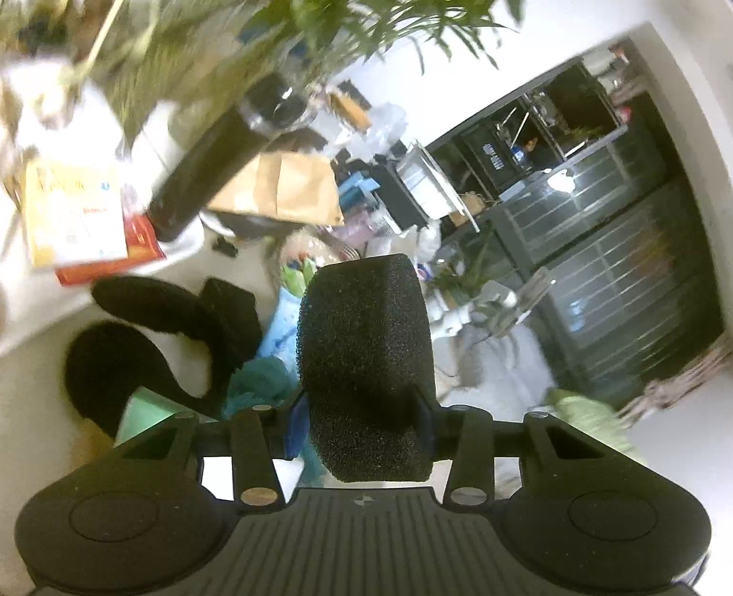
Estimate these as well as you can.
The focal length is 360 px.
the surface at <458, 277> distance to camera (centimeters): 180.7
more remote of the surface at <432, 585> and the surface at <483, 186>: surface at <483, 186>
range offset the surface at <106, 162> behind the surface at <354, 285> (centimeters): 13.4
true distance the surface at <403, 225> to the surface at <245, 220> (centimeters): 54.4
viewer distance to the surface at <403, 225> (centimeters): 93.1
the surface at <245, 220> distance from lens (centimeters): 46.5
Euclidean distance the surface at <354, 285> to the surface at <458, 277> (centimeters): 174.7
